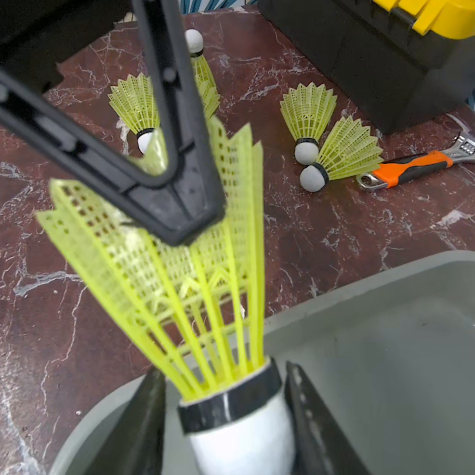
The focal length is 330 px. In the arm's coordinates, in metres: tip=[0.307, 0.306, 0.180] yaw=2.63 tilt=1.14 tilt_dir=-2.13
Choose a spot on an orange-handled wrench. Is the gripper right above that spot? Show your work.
Orange-handled wrench: pixel (418, 163)
Going straight down, the gripper lands at: (225, 381)
Offset right in the picture ≈ 0.233 m
Offset up in the picture ≈ 0.236 m
Picture right, in the arm's axes = (cos(yaw), sin(yaw)) = (cos(2.63), sin(2.63)) = (-0.872, 0.490)
Picture up, in the arm's axes = (-sin(yaw), cos(yaw)) = (-0.490, -0.872)
Move = offset right × picture right + offset up × picture up = 0.233 × (-0.872, 0.490) + 0.236 × (-0.490, -0.872) = (-0.319, -0.092) m
New position = tip + move = (0.307, 0.306) + (-0.319, -0.092) = (-0.012, 0.214) m
Length of the move = √((-0.319)² + (-0.092)²) = 0.332 m
Lined up (within 0.02 m)? 0.332 ≥ 0.02, so no
